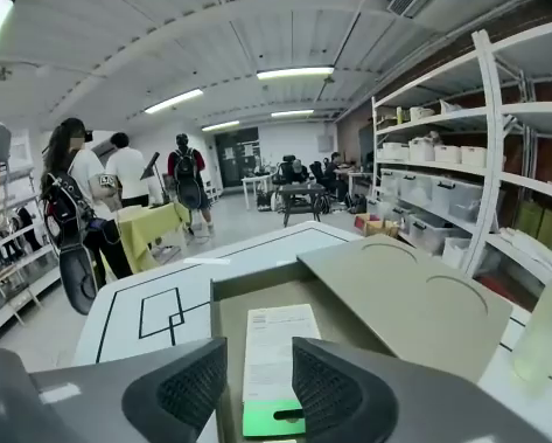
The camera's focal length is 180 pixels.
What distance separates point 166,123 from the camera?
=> Approx. 4.3 m
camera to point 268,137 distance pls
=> Approx. 5.4 m
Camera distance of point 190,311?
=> Approx. 0.2 m
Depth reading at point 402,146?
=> Approx. 2.0 m
